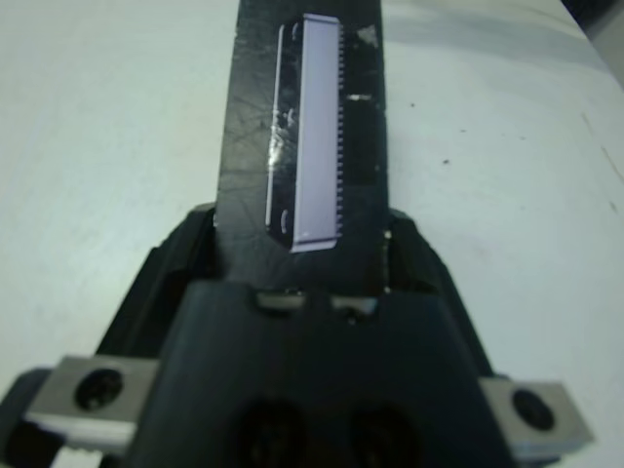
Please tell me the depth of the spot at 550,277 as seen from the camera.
12.0 cm

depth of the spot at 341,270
8.9 cm

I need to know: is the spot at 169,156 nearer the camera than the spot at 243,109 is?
nope

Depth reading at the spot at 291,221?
9.3 cm

